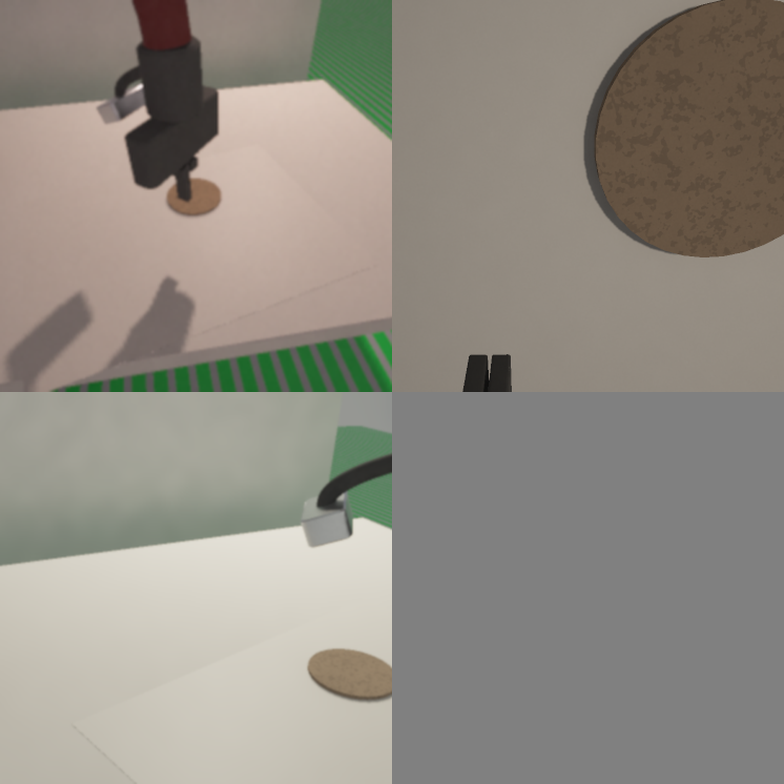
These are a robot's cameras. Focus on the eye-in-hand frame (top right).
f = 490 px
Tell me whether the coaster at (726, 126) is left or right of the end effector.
From the hand's current position, the coaster at (726, 126) is to the right.

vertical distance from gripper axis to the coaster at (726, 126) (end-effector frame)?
In the gripper frame, the vertical correction needed to align with the coaster at (726, 126) is 0.048 metres up.

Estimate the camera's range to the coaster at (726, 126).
Measured from the camera, the coaster at (726, 126) is 0.161 metres away.

